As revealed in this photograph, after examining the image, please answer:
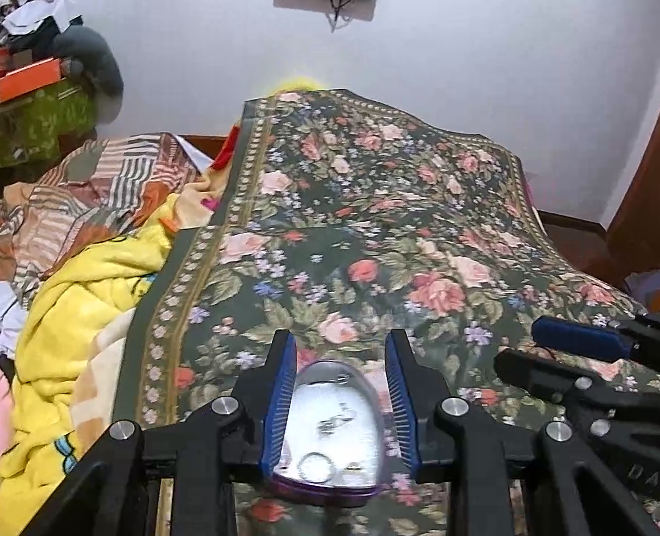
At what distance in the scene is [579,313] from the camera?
0.352 m

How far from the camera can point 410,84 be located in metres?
1.383

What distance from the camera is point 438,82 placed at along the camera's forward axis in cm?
137.3

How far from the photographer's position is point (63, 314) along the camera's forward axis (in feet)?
0.992

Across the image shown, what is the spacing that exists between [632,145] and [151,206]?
2.618m

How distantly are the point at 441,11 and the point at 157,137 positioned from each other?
124.4 centimetres

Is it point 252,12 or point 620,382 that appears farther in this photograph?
point 252,12

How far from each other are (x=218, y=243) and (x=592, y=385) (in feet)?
1.179

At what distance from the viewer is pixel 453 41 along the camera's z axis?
1238 mm

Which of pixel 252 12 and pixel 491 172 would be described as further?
pixel 252 12

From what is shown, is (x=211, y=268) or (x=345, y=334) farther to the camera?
(x=211, y=268)

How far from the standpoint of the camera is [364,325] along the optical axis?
1.035ft

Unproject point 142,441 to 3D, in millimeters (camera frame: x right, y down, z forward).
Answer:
(-44, 41, 66)

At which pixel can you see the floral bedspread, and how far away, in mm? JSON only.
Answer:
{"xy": [399, 239], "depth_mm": 393}

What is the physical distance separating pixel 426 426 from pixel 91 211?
83.2cm

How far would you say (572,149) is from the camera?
1.585m

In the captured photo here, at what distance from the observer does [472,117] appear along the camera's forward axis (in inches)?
58.67

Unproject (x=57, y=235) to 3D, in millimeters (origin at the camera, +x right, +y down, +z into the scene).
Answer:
(-547, -57, 539)
